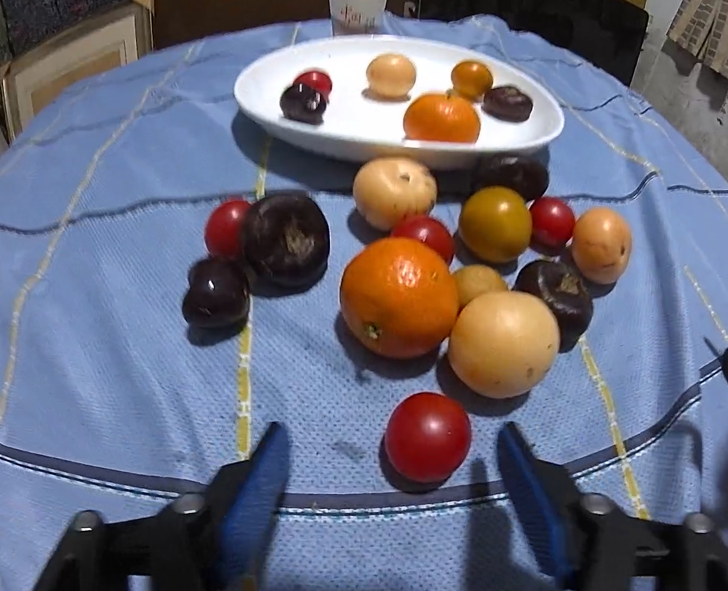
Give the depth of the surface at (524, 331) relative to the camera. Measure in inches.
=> 5
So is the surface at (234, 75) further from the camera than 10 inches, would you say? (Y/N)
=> Y.
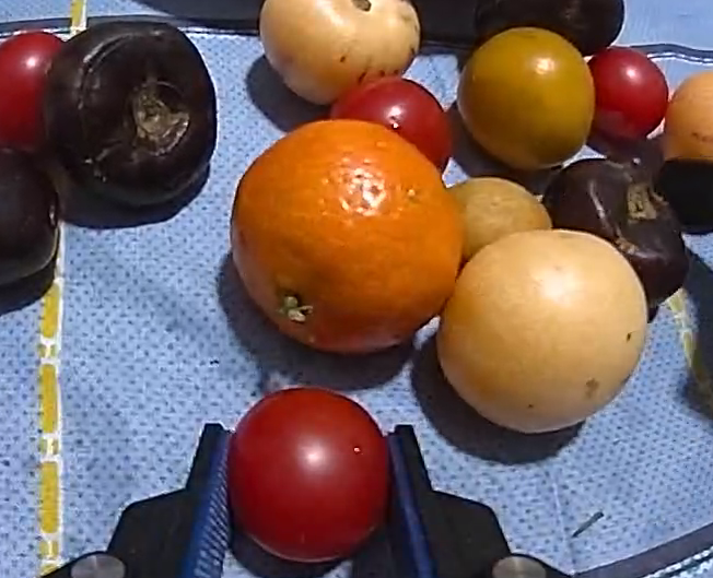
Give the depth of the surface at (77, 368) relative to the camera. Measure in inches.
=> 5
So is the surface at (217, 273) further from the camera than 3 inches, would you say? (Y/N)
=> Y.
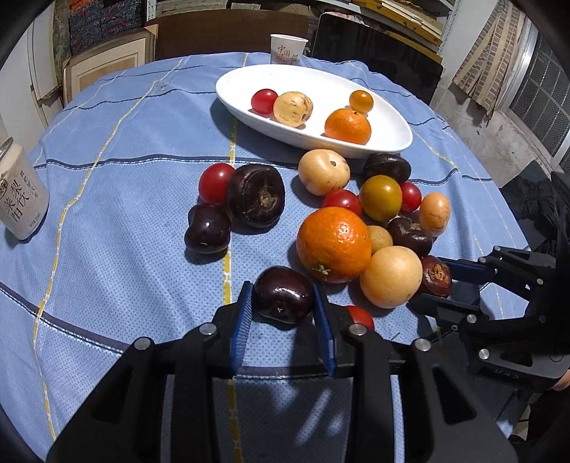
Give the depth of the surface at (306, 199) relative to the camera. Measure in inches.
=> 7
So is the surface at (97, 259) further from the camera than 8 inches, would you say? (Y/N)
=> N.
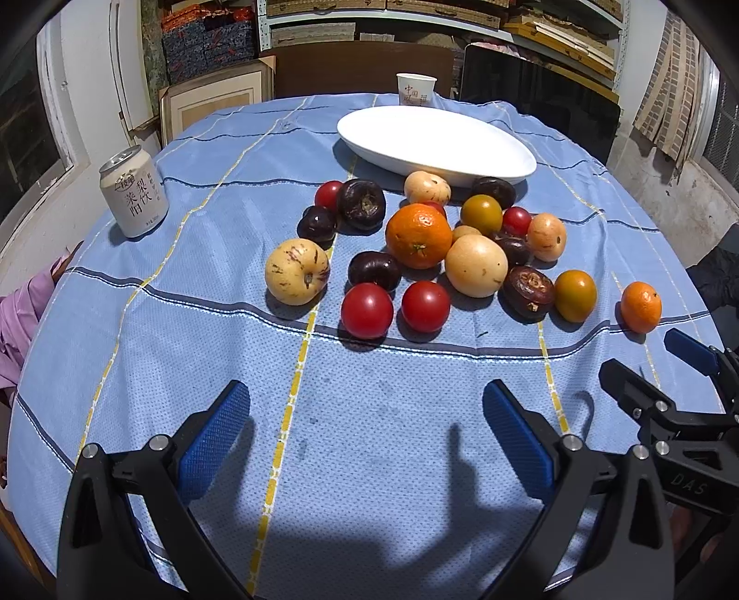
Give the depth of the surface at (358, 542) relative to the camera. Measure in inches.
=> 4
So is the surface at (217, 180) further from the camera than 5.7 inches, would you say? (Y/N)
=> Y.
